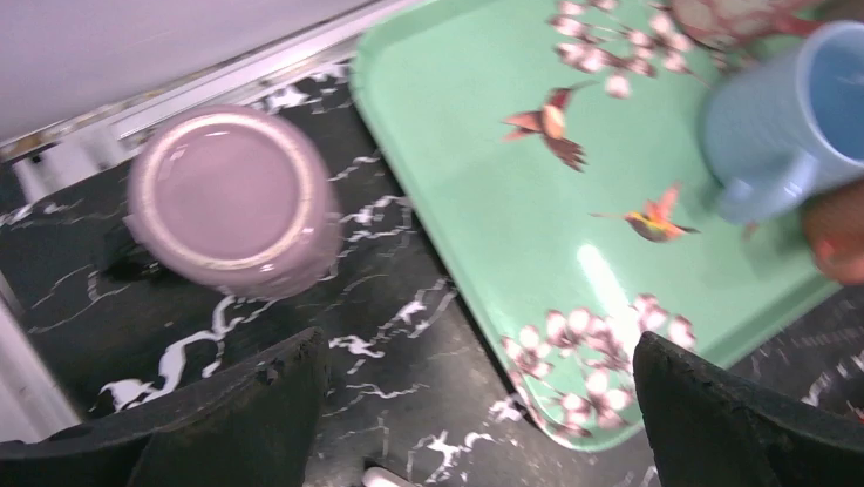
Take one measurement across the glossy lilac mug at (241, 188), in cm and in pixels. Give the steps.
Real size: about 8.1 cm
Edges: (210, 287), (266, 113)
Size in the image = sqrt((266 - 210)^2 + (287 - 113)^2) = 183 px
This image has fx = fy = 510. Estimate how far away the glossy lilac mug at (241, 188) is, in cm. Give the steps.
Distance from the camera = focal length * real size / size in the image = 510 * 8.1 / 183 = 22.6 cm
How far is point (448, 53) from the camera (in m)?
0.334
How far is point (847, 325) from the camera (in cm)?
39.8
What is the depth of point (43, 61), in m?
0.263
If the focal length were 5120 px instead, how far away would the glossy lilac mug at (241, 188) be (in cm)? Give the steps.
Distance from the camera = focal length * real size / size in the image = 5120 * 8.1 / 183 = 226.6 cm
